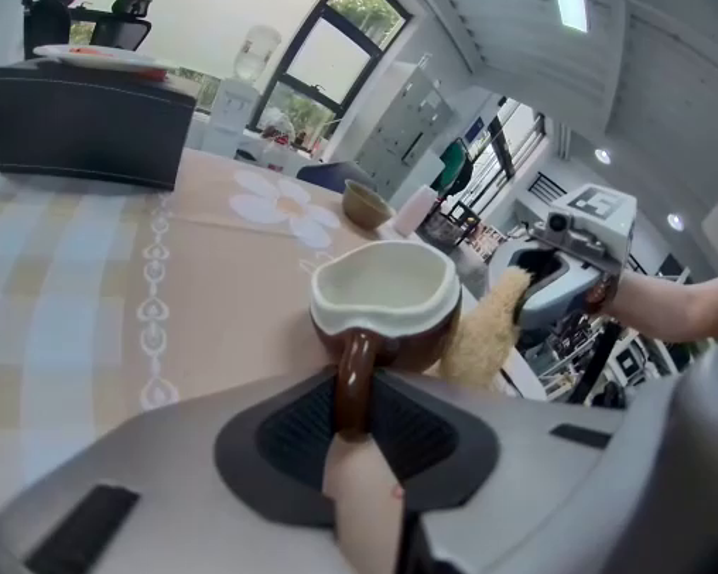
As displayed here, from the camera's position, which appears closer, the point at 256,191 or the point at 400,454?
the point at 400,454

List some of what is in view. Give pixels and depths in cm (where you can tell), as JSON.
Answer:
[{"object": "scrubber", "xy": [482, 331], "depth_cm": 12.9}, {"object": "cup", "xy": [385, 301]}]

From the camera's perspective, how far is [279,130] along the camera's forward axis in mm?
1763

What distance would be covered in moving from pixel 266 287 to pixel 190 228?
0.292ft

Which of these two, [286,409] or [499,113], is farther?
[499,113]

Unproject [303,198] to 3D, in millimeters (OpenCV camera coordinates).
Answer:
(-91, -143, 320)

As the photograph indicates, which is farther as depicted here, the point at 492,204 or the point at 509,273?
the point at 492,204

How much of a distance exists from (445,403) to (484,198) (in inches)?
230.44

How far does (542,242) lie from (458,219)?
384.6 centimetres

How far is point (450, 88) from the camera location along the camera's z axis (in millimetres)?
1970

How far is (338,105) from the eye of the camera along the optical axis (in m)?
1.950

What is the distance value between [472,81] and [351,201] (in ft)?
11.545

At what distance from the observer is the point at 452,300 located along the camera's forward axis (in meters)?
0.120

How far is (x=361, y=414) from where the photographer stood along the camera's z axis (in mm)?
98

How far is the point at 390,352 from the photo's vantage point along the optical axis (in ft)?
0.373

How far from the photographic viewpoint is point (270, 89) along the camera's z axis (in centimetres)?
151.8

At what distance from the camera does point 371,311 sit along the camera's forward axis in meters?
0.113

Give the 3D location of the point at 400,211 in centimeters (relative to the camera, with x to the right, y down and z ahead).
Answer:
(9.9, -17.7, 47.6)
